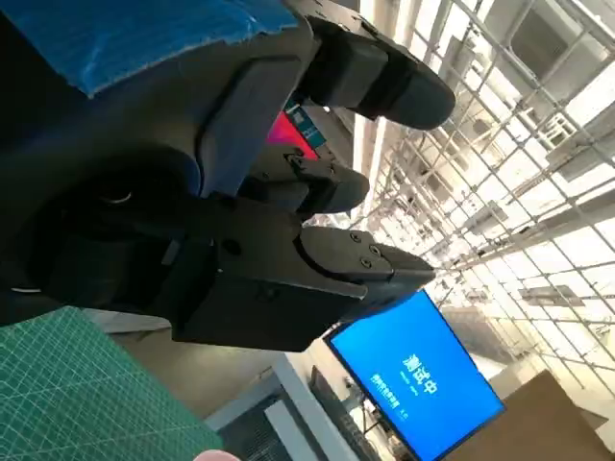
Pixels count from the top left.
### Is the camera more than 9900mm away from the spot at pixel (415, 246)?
No.

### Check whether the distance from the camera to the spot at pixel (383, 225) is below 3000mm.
No.

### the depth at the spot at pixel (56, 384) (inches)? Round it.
Approximately 13in.

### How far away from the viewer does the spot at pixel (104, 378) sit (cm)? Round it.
Approximately 40cm.

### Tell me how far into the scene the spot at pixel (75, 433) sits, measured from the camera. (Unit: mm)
Approximately 324mm.

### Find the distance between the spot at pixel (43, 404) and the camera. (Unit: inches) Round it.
Approximately 12in.

